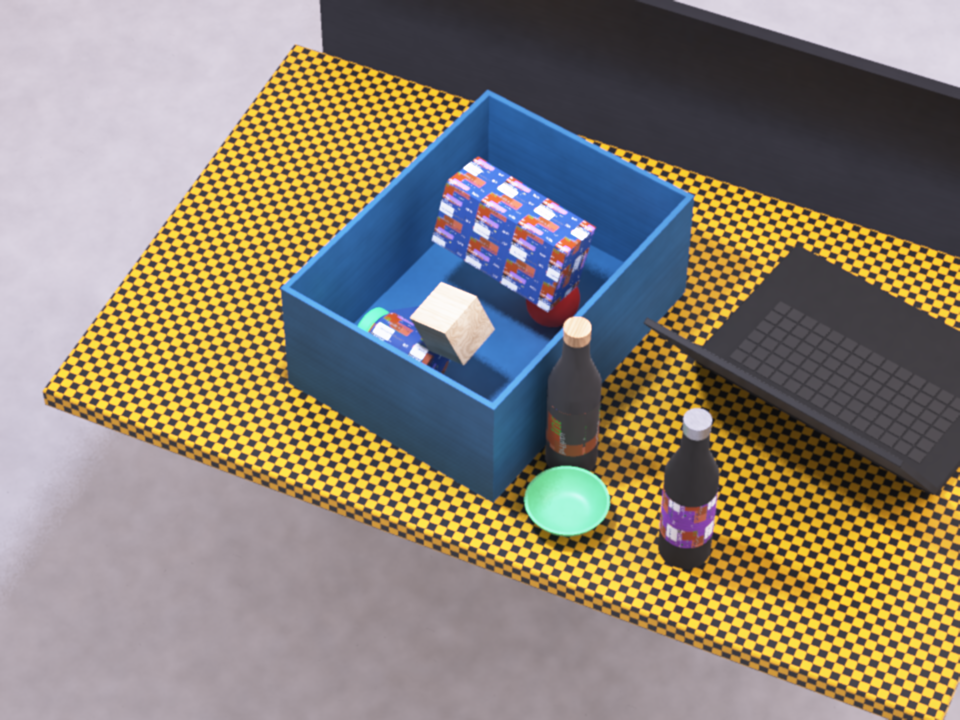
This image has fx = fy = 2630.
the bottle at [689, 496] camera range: 2.84 m
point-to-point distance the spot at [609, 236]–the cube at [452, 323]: 0.33 m
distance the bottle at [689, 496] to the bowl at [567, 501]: 0.20 m
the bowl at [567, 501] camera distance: 3.00 m
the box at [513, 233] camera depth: 3.04 m
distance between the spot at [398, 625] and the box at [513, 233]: 0.98 m
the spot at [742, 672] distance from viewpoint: 3.80 m
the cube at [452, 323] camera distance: 2.98 m
